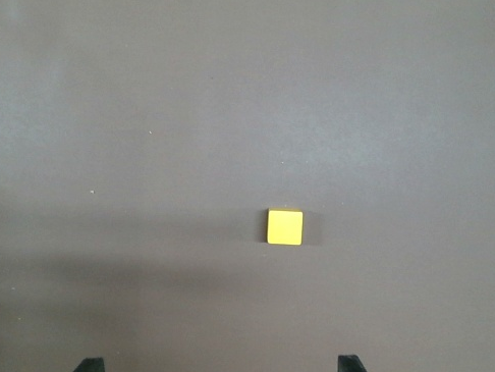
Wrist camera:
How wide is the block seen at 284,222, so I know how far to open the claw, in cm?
5.0 centimeters.
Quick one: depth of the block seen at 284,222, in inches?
23.2 inches.
